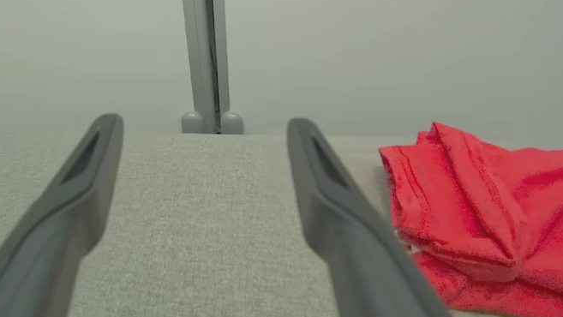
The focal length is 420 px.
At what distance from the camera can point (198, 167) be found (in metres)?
0.371

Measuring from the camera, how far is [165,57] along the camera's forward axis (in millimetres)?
655

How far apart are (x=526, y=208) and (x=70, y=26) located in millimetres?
649

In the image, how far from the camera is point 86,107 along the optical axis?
0.711m

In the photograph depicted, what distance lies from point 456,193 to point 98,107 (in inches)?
23.98

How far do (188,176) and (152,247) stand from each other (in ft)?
0.286

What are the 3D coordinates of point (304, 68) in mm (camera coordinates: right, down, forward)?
(34, -144, 664)

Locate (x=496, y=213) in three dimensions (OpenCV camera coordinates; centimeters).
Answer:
(12.3, 3.1, 27.1)

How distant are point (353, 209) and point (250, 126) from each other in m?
0.655

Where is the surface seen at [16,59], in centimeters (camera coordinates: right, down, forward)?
(-47.1, -17.3, 66.0)

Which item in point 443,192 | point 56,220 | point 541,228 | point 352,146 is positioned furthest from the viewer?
point 352,146

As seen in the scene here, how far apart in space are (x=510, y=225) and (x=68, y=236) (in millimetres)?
254

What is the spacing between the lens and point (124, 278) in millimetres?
259

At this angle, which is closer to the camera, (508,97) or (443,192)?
(443,192)

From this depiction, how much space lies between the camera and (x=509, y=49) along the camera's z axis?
2.101 feet

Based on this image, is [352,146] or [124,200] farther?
[352,146]

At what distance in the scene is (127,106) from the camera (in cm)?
70.7

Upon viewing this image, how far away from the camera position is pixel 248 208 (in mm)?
323

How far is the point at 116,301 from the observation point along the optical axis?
0.245 m

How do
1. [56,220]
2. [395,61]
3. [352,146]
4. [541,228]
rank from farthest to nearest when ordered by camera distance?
[395,61] > [352,146] > [541,228] > [56,220]

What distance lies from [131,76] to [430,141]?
1.641 ft

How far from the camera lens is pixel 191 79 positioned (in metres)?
0.678

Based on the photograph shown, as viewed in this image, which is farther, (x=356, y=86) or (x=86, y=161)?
(x=356, y=86)
